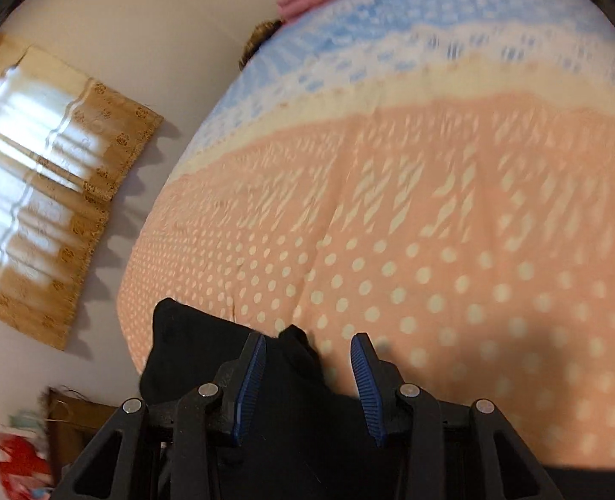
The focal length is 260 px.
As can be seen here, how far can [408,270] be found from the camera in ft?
0.513

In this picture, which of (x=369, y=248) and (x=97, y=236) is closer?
(x=369, y=248)

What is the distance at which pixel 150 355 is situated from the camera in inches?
11.12

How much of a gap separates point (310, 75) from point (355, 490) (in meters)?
0.524

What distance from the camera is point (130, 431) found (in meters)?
0.044

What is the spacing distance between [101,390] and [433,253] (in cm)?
198.3

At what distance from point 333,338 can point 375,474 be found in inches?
3.71

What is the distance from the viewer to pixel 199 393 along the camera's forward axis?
0.065 m

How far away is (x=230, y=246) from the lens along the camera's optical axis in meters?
0.315

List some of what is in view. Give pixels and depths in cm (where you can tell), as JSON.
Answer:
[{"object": "pants", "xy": [184, 340], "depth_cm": 25.2}, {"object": "pale wall", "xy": [167, 63]}]

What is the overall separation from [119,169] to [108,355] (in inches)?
45.41

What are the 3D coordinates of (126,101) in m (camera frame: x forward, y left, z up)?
(1.095, 1.052, 0.907)

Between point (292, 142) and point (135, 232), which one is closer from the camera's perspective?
point (292, 142)

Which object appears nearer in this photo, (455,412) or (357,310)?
(455,412)

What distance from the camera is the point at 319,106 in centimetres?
32.2

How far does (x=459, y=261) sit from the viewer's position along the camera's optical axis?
0.135 meters

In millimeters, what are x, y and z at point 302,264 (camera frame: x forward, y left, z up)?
(224, 4, -12)

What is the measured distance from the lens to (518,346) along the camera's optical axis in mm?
93
